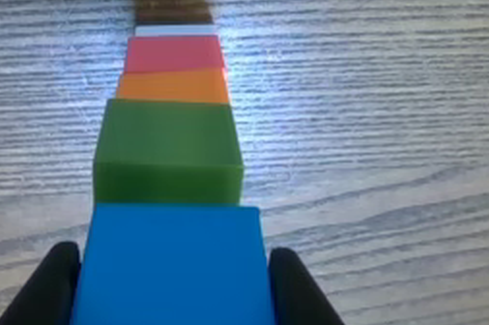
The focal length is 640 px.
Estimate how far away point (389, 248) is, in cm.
24.1
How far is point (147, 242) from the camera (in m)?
0.089
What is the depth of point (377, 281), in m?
0.246
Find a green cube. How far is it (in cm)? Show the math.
Location: (167, 159)
Opposite edges: (97, 150), (240, 153)
Size in the image = √((240 - 97)² + (153 - 150)²) = 143 px
Actual size ≈ 2.6 cm
Distance from the camera = focal length · actual size / size in the image = 640 · 2.6 / 143 = 11.6 cm
